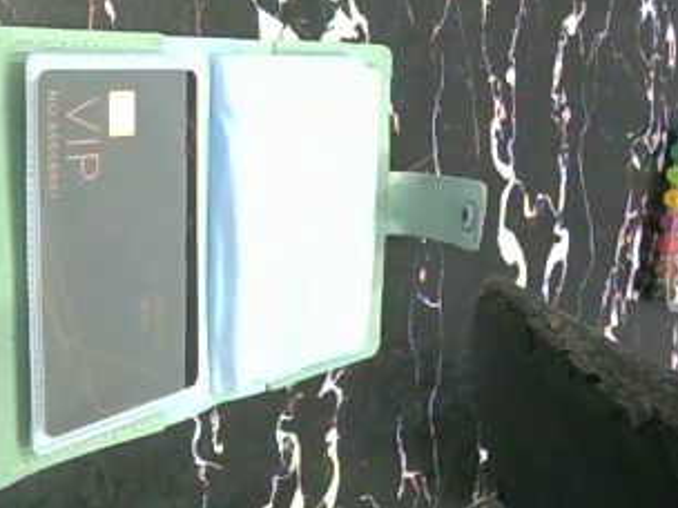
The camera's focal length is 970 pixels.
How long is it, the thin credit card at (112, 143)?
3.4 in end to end.
